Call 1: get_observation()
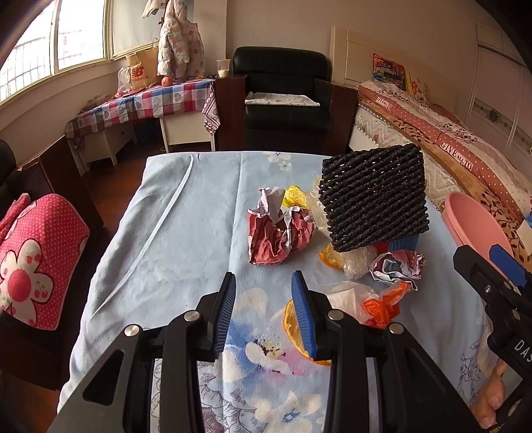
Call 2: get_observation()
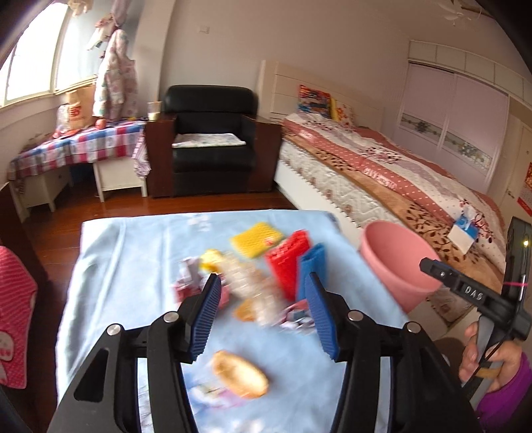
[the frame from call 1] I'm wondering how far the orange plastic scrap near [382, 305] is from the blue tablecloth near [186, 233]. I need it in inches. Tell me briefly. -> Roughly 8.7 in in a straight line.
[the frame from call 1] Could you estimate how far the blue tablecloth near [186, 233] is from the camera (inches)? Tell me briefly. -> 9.3 in.
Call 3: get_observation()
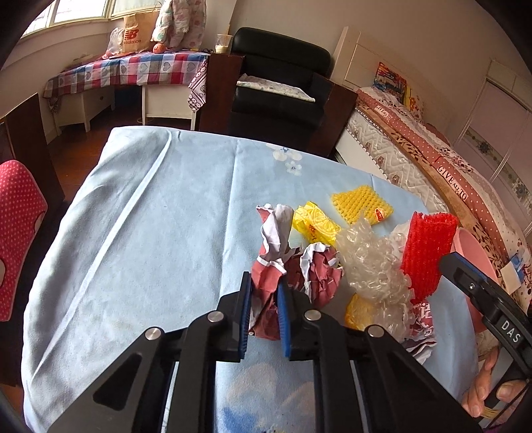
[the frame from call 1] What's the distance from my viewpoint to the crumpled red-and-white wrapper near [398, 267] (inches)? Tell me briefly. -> Approximately 6.6 in.
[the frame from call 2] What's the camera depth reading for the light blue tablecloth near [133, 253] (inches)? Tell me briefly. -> It's 11.4 in away.
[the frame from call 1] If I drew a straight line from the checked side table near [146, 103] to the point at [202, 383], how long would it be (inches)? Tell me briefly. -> Straight line: 58.7 in.
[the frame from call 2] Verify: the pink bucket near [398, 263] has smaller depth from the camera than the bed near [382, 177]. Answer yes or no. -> yes
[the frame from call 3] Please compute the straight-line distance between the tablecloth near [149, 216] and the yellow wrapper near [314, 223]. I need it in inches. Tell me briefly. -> ~5.8 in
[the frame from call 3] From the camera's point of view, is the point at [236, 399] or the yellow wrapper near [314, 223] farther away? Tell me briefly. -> The yellow wrapper near [314, 223] is further away.
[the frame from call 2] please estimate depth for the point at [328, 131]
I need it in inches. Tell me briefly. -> The depth is 48.4 in.
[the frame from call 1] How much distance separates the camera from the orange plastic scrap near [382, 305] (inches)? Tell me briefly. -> About 5.1 in.
